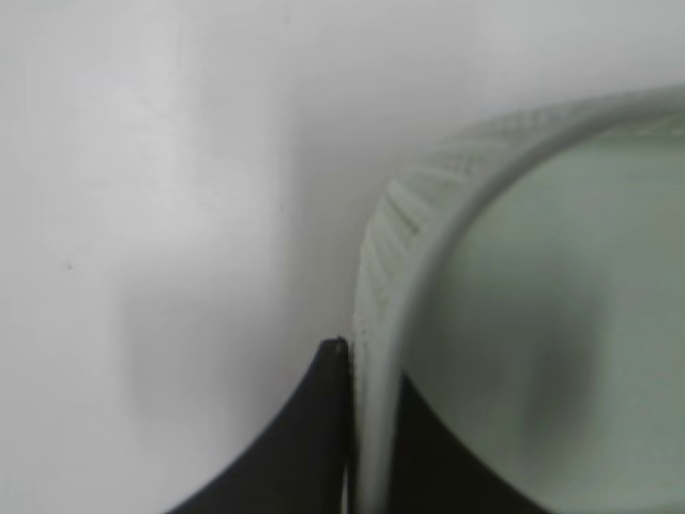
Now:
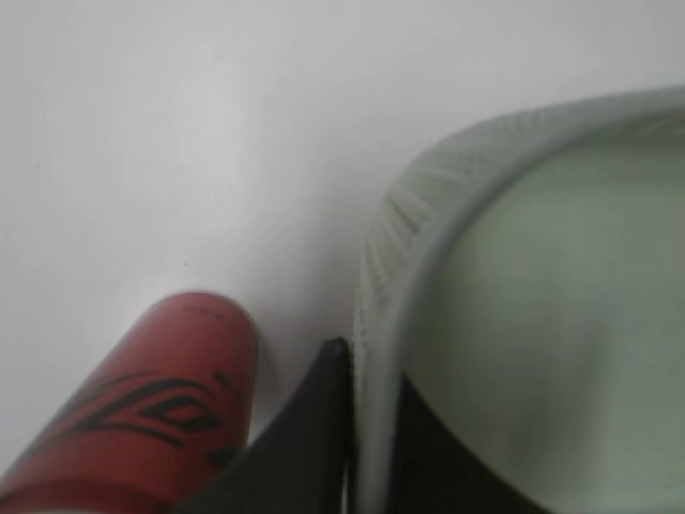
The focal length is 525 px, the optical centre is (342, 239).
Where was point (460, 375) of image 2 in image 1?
out of view
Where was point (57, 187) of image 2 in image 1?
out of view
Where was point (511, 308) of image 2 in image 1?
out of view
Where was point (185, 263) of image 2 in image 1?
out of view
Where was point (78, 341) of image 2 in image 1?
out of view
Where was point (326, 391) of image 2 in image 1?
on the gripper
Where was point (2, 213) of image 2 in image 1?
out of view
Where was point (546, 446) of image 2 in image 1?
out of view
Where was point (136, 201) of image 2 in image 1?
out of view
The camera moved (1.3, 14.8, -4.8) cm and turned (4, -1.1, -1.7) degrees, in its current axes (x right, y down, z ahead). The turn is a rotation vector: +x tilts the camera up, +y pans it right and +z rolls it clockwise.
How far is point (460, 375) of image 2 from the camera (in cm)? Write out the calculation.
Same point in image 1: out of view, so can't triangulate
Estimated depth: about 18.6 cm
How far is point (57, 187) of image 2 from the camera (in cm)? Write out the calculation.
Same point in image 1: out of view, so can't triangulate
Estimated depth: about 21.1 cm
